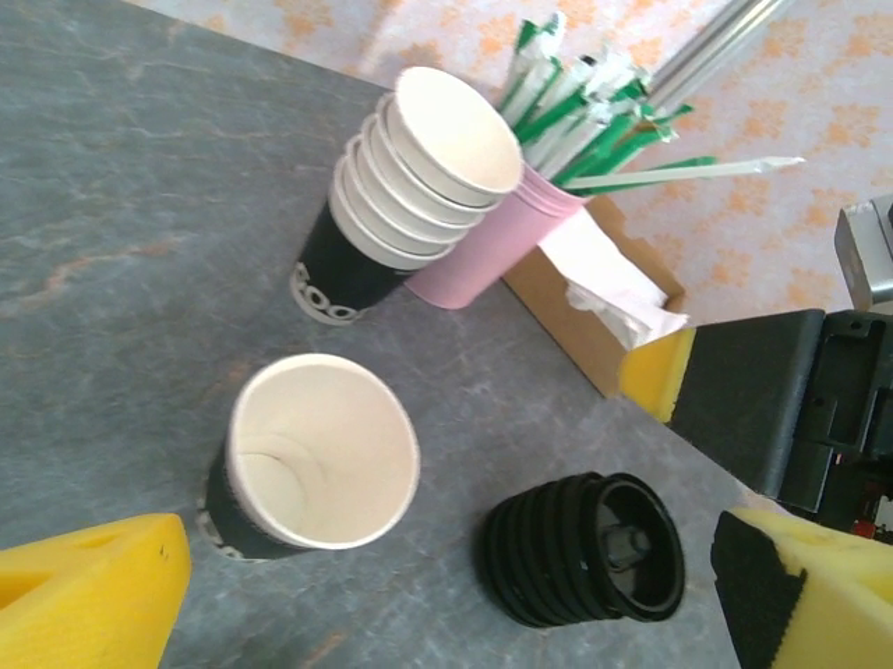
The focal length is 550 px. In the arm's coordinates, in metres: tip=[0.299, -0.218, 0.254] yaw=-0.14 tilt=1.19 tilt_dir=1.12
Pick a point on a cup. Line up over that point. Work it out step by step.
Cup: pixel (314, 453)
Where the gripper would land: (137, 663)
Error right in the image ≈ 0.056 m
Error up in the image ≈ 0.106 m
Image right, in the arm's axes = (cos(yaw), sin(yaw)) = (cos(-0.14), sin(-0.14)) = (0.990, -0.140)
Image up, in the arm's axes = (-sin(yaw), cos(yaw)) = (0.140, 0.990)
Move = error right · image right + error up · image up = 0.056 · (0.990, -0.140) + 0.106 · (0.140, 0.990) = (0.070, 0.097) m
New position = tip + move = (0.299, -0.218) + (0.070, 0.097) = (0.369, -0.121) m
Length of the move = √(0.070² + 0.097²) = 0.120 m
Lined up already (within 0.02 m)? 0.120 ≥ 0.02, so no
